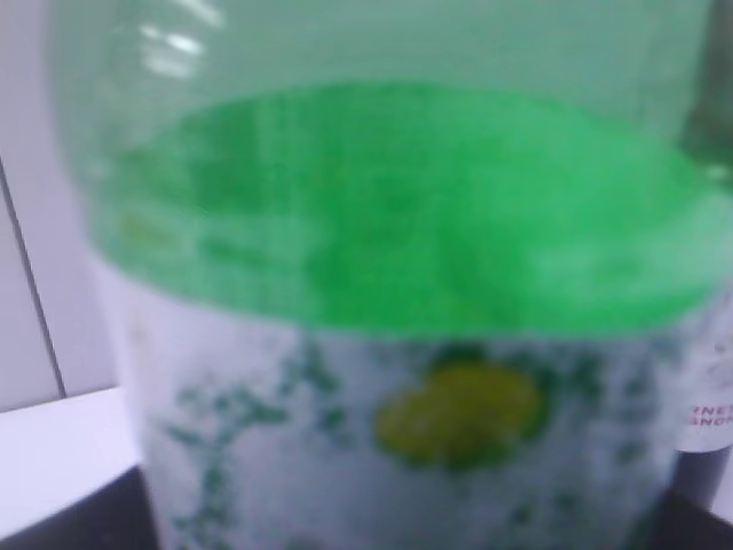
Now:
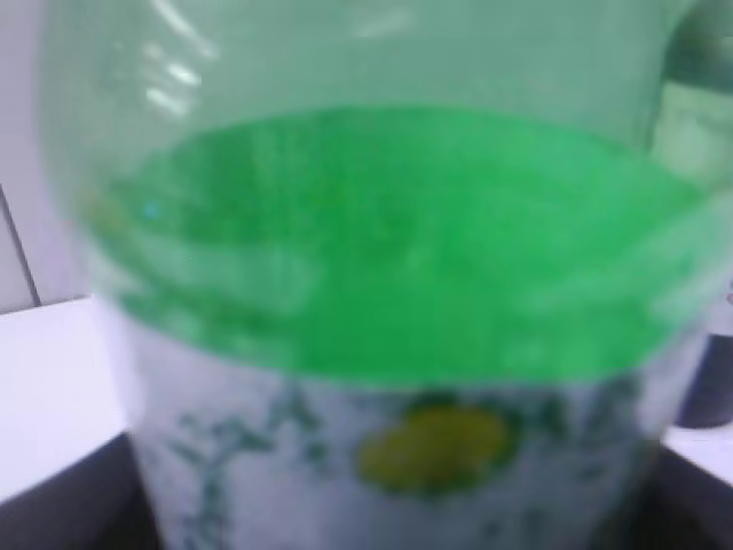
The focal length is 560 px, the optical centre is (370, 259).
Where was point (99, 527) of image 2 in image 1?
on the gripper
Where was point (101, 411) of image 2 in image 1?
hidden
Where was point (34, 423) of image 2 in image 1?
hidden
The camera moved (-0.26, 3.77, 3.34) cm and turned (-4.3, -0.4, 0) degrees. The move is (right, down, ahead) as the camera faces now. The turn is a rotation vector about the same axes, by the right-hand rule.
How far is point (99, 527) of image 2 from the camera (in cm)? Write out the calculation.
Same point in image 1: it moves with the camera, so can't triangulate
Depth by eye ≈ 6.6 cm
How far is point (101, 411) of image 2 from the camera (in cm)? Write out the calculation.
Same point in image 1: hidden, so can't triangulate
Depth by eye ≈ 24.7 cm
